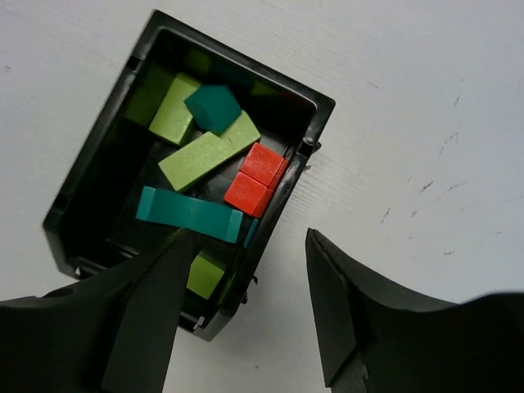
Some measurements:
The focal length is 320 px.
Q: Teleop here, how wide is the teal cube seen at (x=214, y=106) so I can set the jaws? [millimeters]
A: Around 34 mm across.
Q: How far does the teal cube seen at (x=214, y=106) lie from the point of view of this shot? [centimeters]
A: 22.1 cm from the camera.
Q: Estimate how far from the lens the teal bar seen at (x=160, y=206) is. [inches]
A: That's 9.4 in.
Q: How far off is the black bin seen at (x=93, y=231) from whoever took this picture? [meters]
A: About 0.223 m.
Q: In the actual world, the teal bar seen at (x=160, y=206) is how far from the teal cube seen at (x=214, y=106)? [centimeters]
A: 8.3 cm or so.
